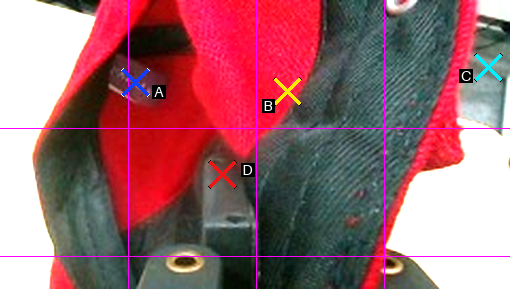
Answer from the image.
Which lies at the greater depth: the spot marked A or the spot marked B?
It would be the spot marked A.
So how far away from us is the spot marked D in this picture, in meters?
Roughly 0.107m from the viewpoint.
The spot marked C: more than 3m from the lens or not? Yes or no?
no
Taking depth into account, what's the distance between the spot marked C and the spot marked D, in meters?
About 1.942m apart.
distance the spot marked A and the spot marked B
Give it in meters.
Estimated: 0.066m.
